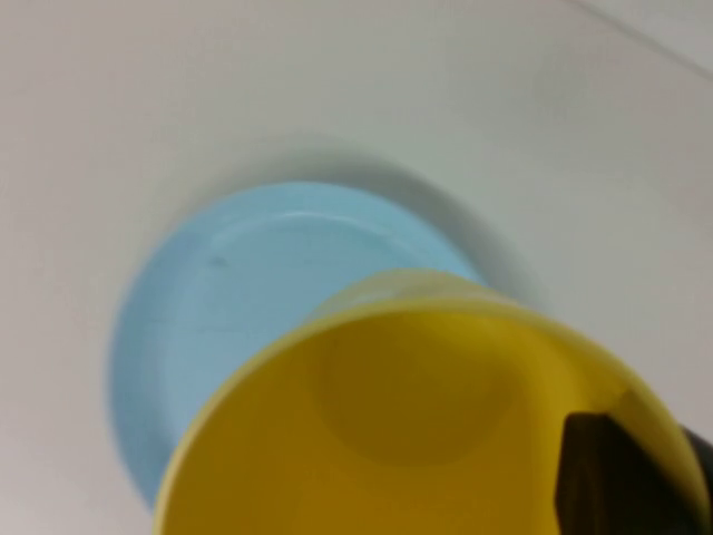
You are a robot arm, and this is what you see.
Find which of the spot at (544, 89) and the spot at (577, 451) lies farther from the camera.
the spot at (544, 89)

In this picture, how far from the camera is the spot at (35, 203)?
34.7cm

depth from camera for the plate at (234, 289)
33.0cm

Camera-to-spot at (256, 282) range?
33.1cm

